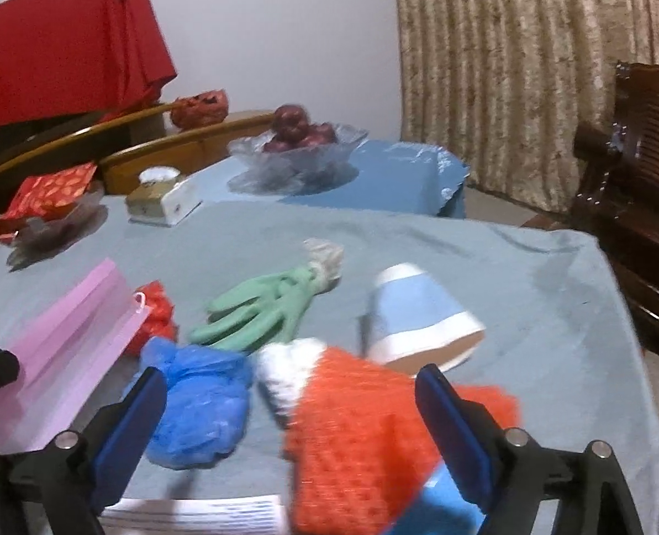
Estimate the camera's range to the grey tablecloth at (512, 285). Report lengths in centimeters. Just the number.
30.7
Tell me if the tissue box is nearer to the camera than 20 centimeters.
No
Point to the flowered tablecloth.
Not in frame
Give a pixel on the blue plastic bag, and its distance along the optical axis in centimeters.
(203, 407), 16.9 centimeters
